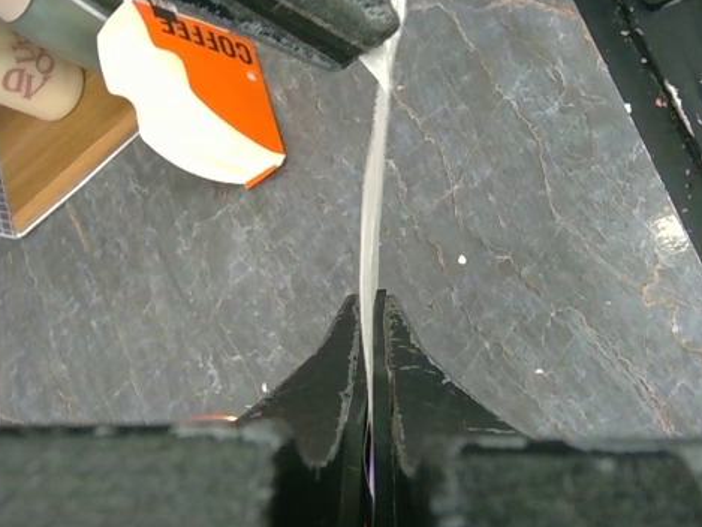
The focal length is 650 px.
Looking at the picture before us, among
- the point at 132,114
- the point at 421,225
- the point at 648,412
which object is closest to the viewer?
the point at 648,412

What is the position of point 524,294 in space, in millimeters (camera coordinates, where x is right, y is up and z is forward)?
(125, -22, 461)

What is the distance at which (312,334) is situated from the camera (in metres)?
0.55

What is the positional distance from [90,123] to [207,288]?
0.835 ft

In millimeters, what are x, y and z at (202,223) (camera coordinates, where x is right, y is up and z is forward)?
(-141, 39, 624)

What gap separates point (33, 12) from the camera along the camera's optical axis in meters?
0.56

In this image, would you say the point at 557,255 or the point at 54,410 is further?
the point at 54,410

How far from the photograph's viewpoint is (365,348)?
0.11 meters

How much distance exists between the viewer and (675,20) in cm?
43.0

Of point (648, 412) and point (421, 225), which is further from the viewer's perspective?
point (421, 225)

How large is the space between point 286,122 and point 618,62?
289mm

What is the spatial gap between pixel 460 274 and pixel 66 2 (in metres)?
0.42

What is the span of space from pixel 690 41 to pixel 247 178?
1.222 feet

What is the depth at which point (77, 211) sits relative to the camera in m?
0.72

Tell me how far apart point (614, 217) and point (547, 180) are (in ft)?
0.18

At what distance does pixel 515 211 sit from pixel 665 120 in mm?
121

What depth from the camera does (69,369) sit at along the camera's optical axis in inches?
27.06

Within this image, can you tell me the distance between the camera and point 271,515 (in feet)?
0.11

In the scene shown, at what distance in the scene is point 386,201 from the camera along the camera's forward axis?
0.53 meters

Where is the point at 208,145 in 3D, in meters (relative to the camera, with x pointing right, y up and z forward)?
(-0.121, 0.101, 0.554)

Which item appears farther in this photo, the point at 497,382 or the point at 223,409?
the point at 223,409

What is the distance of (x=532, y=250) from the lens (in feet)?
1.52

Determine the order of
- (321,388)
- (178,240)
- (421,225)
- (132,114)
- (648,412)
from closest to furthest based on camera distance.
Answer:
(321,388), (648,412), (421,225), (178,240), (132,114)
